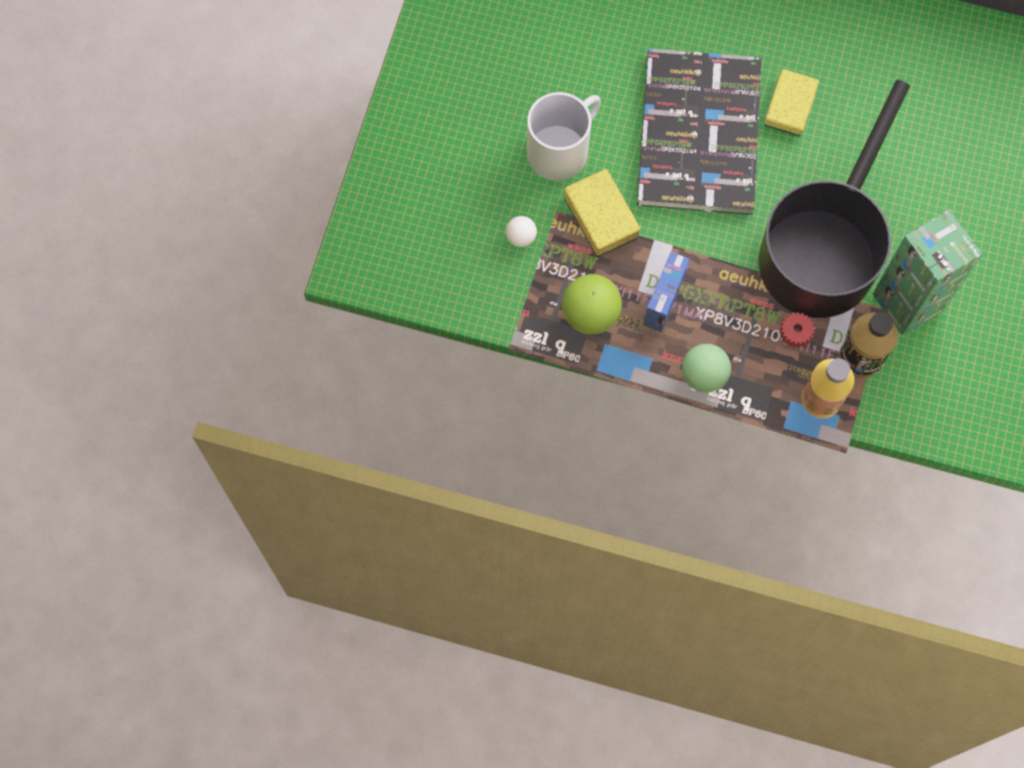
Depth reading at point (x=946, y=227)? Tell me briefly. The camera's distance to point (x=946, y=227) comes out to 2.25 m.
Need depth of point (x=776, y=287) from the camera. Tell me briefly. The distance from the camera to point (x=776, y=287) is 2.41 m.
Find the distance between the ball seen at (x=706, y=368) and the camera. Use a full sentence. Along the camera's viewing axis, the ball seen at (x=706, y=368) is 2.34 m out.
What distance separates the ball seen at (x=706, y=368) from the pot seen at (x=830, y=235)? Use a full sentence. The segment joining the ball seen at (x=706, y=368) and the pot seen at (x=830, y=235) has a length of 0.30 m.
